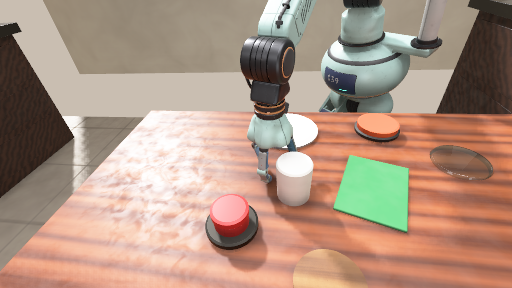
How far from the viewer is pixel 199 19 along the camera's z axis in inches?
112.90

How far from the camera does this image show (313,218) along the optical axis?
478 mm

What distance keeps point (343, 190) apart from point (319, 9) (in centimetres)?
267.3

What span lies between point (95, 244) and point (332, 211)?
17.87 inches

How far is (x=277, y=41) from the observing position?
1.262 feet

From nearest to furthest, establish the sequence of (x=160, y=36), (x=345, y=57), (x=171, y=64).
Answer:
(x=345, y=57) → (x=160, y=36) → (x=171, y=64)

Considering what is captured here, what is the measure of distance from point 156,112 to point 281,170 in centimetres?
58.8

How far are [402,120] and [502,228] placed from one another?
1.201 feet

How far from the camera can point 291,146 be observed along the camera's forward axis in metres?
0.526

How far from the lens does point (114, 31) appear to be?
308.1 centimetres

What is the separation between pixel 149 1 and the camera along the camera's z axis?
2.822 metres

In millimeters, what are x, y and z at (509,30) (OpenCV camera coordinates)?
(1095, -490, 1070)

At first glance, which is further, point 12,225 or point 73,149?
point 73,149

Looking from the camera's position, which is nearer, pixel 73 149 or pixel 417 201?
pixel 417 201

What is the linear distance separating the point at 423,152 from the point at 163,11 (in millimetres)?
3115

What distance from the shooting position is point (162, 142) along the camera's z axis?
0.716 meters

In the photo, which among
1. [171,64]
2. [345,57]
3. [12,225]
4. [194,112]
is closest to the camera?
[194,112]

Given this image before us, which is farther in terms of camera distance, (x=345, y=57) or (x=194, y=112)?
(x=345, y=57)

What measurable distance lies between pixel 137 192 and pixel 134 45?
10.490 feet

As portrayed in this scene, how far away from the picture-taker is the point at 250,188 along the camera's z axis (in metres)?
0.551

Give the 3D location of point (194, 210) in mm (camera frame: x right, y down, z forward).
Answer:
(-127, 137, 511)

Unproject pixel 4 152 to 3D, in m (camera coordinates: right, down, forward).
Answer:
(-1.660, 0.056, 1.635)

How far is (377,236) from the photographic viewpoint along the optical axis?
43.9cm
